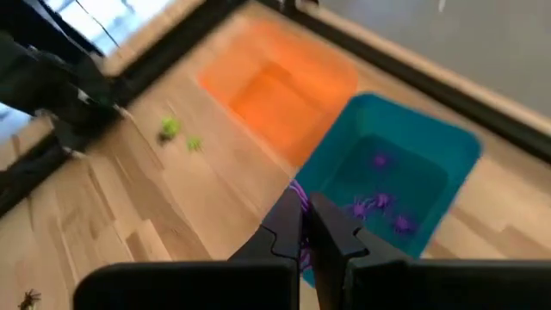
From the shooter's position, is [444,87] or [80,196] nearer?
[444,87]

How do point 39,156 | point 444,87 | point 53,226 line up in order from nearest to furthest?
1. point 444,87
2. point 53,226
3. point 39,156

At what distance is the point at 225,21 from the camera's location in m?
0.517

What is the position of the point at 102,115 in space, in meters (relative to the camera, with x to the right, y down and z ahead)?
(-0.309, -0.068, 0.480)

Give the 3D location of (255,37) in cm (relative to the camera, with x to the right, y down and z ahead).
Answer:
(-4.3, -19.8, 47.0)

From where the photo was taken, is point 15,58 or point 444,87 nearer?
point 444,87

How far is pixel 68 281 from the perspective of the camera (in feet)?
1.247

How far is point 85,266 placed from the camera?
1.252ft

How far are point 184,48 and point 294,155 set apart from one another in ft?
1.039

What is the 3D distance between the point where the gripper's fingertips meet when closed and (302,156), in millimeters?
245

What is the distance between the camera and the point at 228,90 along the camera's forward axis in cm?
43.9

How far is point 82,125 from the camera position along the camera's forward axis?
46.8 cm

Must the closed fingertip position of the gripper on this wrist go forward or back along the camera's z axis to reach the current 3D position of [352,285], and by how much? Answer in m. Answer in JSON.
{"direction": "back", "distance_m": 0.054}

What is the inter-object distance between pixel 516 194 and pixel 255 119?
0.308m

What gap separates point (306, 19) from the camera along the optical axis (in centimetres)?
43.8

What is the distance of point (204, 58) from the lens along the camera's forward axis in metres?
0.490

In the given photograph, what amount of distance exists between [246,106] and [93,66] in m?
0.351

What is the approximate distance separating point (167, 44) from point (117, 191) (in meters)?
0.287

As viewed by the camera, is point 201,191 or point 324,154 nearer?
point 324,154

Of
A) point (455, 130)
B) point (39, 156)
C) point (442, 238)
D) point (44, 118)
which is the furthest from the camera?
point (44, 118)

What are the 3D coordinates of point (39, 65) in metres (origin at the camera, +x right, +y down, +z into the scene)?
(-0.333, -0.123, 0.380)

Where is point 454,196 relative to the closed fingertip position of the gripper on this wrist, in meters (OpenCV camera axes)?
(0.159, 0.023, 0.162)

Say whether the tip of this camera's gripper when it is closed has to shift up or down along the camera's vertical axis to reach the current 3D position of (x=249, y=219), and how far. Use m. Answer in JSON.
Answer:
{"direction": "down", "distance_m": 0.060}

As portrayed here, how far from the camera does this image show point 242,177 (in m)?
0.366

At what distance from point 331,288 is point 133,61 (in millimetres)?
591

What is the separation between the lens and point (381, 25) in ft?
1.446

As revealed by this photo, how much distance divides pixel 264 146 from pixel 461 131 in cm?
22.5
